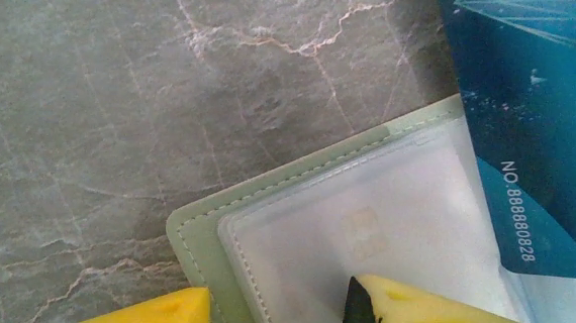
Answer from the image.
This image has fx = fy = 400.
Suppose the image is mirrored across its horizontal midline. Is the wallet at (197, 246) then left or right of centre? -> Left.
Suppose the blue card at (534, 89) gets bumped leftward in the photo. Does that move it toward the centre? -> Yes.
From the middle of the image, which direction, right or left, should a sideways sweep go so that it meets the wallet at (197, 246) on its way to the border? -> Left.
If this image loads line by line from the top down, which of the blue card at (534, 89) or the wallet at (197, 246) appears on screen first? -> The blue card.
